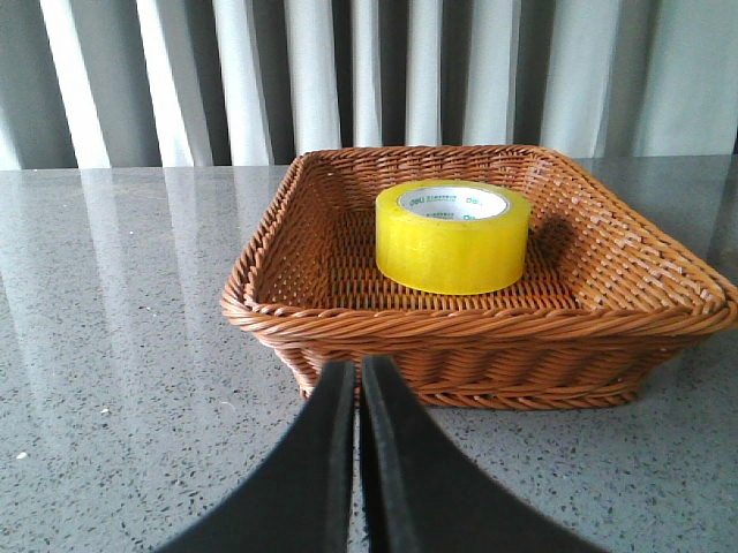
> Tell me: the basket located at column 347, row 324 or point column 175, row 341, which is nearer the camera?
the basket located at column 347, row 324
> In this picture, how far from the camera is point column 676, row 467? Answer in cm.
~25.8 centimeters
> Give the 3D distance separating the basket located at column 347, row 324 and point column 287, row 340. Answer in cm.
~3.0 centimeters
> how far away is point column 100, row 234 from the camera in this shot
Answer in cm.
~53.8 centimeters
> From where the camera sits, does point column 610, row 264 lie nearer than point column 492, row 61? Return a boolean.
true
